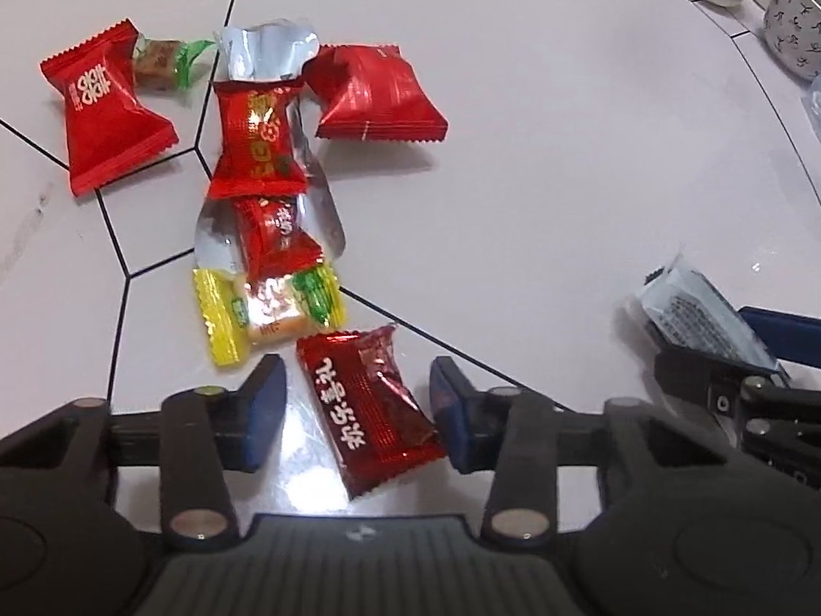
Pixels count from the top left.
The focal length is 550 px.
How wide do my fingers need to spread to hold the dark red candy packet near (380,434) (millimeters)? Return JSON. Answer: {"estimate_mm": 27}
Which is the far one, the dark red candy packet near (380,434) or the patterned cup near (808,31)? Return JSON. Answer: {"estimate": "patterned cup"}
